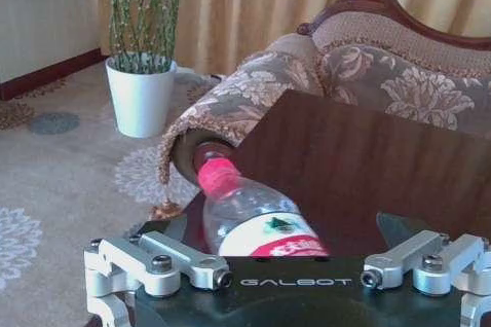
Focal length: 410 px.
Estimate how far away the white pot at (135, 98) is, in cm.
189.4
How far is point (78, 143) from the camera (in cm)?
188.8
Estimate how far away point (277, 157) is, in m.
0.453
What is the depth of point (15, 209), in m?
1.466
